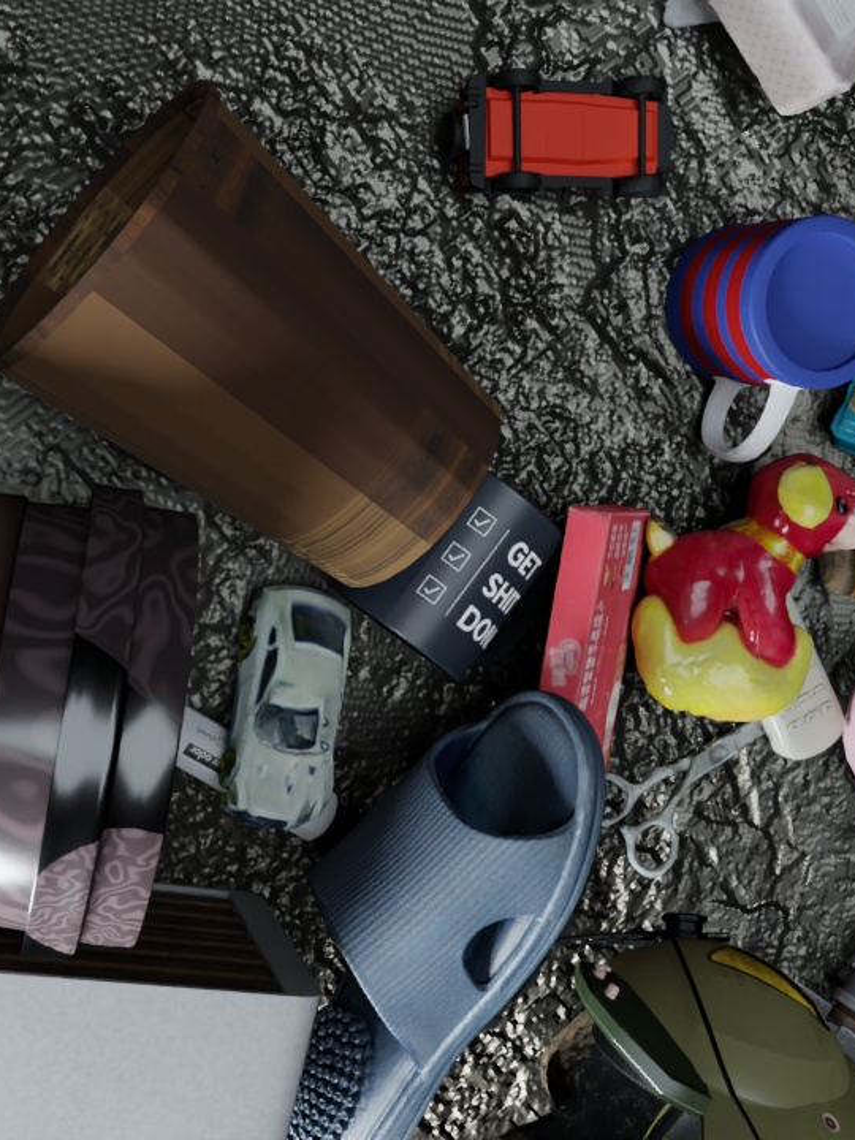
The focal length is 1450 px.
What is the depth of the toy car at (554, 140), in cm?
63.1
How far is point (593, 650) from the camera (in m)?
0.649
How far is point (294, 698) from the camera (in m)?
0.608
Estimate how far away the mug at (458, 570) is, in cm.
64.4
